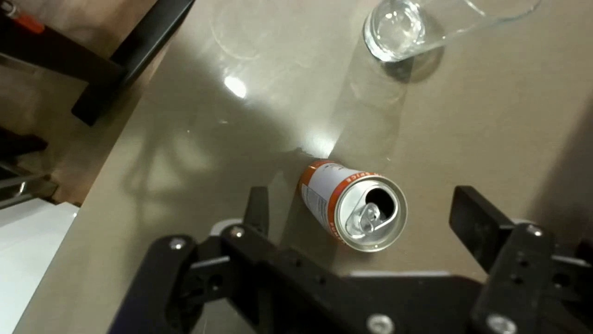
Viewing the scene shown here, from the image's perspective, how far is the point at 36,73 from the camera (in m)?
1.085

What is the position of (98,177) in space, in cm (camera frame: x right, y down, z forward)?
(-19.1, 0.9, 32.6)

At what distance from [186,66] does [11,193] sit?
92.2 cm

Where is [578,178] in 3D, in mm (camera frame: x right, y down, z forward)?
(343, 14, 416)

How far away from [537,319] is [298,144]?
293 mm

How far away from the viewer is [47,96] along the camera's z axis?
43.10 inches

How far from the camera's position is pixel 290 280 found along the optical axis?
8.3 centimetres

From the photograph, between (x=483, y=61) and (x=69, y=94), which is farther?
(x=69, y=94)

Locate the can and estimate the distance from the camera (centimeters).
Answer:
(353, 205), 23.6 centimeters

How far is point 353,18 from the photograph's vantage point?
1.152 ft

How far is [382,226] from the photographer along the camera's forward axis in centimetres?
24.1

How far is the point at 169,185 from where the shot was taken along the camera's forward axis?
336mm

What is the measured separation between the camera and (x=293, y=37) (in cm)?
34.3

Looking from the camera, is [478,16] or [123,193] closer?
[123,193]

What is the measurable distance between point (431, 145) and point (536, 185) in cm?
14.7

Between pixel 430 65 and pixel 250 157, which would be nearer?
pixel 250 157

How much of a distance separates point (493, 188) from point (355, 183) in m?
0.250

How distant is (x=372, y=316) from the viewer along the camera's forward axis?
0.233ft
